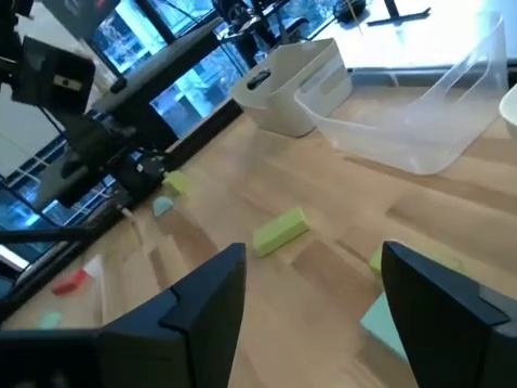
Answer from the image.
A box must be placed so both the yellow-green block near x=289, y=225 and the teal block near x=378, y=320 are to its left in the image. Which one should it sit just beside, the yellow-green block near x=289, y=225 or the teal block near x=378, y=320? the teal block
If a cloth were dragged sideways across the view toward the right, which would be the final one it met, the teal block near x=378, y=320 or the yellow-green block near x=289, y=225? the teal block
